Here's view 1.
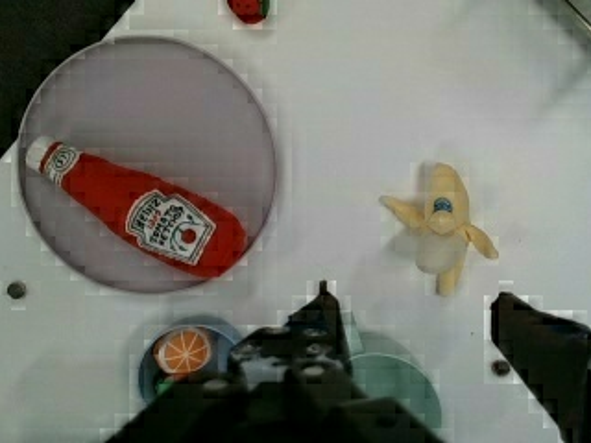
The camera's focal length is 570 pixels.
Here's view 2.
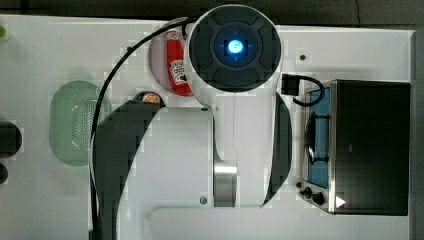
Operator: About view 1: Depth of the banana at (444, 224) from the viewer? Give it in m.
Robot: It's roughly 0.559 m from the lens.
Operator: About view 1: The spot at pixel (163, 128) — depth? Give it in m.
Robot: The depth is 0.566 m.
